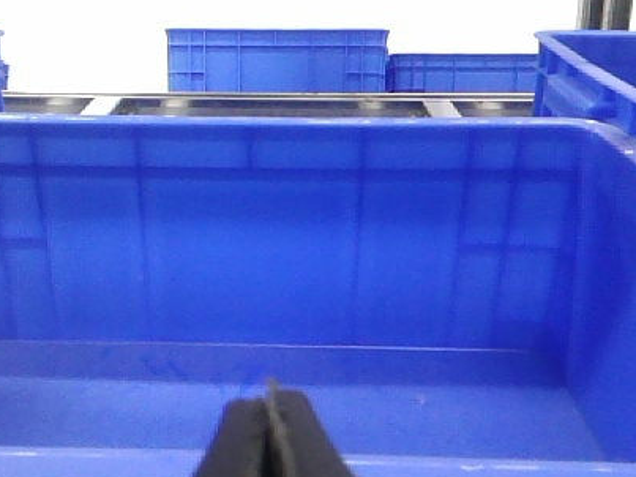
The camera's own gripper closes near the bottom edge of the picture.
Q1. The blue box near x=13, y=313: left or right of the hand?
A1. left

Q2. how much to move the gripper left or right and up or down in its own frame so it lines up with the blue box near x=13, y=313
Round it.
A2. 0.17 m left / 0.16 m down

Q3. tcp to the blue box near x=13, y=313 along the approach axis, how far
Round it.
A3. 0.38 m

